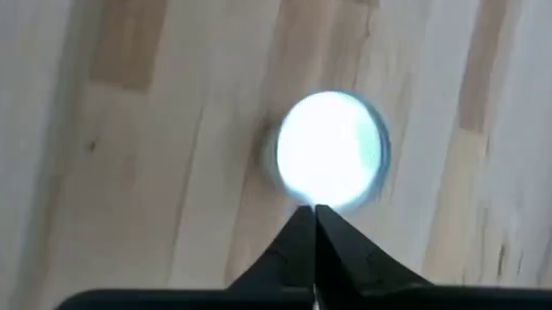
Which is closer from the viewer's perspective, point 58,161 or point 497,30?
point 58,161

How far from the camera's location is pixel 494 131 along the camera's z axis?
12.27 inches

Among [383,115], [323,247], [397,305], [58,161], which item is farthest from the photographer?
[383,115]

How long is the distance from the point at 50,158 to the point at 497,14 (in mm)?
392

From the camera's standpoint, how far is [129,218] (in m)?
0.27

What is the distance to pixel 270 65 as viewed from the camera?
0.910 feet

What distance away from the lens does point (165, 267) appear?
0.889 feet

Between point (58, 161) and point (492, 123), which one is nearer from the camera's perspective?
point (58, 161)

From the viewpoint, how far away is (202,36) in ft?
0.88

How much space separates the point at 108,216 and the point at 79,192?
0.03 meters

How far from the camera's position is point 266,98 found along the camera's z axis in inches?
10.94

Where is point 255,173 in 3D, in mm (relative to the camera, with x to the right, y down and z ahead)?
(-16, 15, 279)

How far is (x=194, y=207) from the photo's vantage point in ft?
0.89

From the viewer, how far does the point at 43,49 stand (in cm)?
25.1

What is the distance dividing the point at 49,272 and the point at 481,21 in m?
0.41

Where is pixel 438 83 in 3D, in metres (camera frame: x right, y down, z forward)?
(0.142, -0.062, 0.301)

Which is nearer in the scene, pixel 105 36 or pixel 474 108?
pixel 105 36

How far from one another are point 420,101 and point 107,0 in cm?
26.4

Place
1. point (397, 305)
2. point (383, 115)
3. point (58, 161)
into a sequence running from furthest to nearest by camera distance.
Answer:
point (383, 115) → point (58, 161) → point (397, 305)

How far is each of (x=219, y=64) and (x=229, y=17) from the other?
0.04m

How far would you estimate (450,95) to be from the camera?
0.994ft

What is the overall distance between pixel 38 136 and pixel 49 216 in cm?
6.1

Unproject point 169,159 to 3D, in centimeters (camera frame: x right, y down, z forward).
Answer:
(-8.3, 0.4, 26.8)
